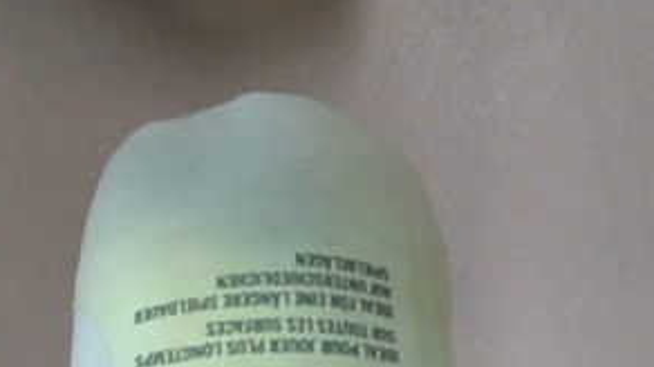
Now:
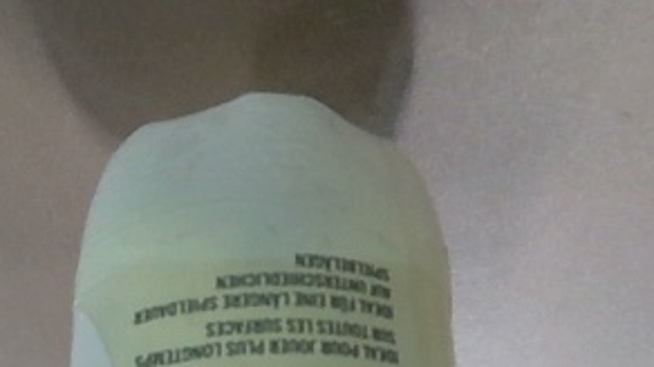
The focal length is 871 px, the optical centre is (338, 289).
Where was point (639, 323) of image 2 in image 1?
[557, 231]
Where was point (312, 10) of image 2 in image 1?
out of view
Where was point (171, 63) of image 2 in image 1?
out of view
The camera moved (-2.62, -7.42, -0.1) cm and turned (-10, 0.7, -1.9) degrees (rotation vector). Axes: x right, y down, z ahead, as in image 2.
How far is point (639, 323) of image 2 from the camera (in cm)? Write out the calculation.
Same point in image 1: (557, 231)
Lens distortion: small
With the camera's turn undone = (557, 231) rotated by (10, -0.7, 1.9) degrees = (556, 83)
Disparity in y = 83 - 323 = -240 px
Pixels from centre = 83 - 289 = -206 px
Depth = (focal length * move down - pixels from centre * move ahead) / disparity = (871 * (-7.42) - (-206) * (-0.1)) / (-240) = (-6462.82 - 20.6) / (-240) = -6483.42 / (-240) = 27.0 cm
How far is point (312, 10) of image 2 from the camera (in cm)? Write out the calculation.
Same point in image 1: out of view, so can't triangulate
Depth ≈ 17.2 cm
